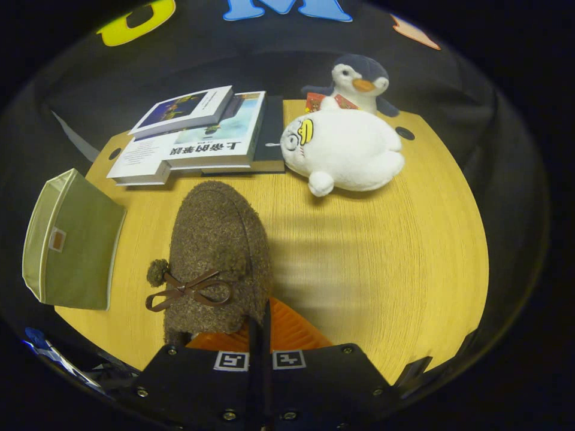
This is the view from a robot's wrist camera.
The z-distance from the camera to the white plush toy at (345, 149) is 25 centimeters.
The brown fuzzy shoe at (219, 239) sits 12 centimeters from the camera.
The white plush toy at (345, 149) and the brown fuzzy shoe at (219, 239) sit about 21 centimeters from each other.
